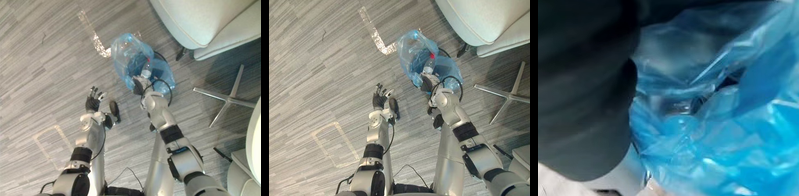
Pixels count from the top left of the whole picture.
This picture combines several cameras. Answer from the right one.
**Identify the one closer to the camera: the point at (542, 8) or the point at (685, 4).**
point at (542, 8)

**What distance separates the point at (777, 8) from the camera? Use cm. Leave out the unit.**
12.2

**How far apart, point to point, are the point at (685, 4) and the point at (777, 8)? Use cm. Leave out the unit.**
4.6

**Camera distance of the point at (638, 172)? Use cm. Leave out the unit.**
13.3

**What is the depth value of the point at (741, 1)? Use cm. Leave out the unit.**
11.5

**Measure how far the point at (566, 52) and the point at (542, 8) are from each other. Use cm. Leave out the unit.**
2.0

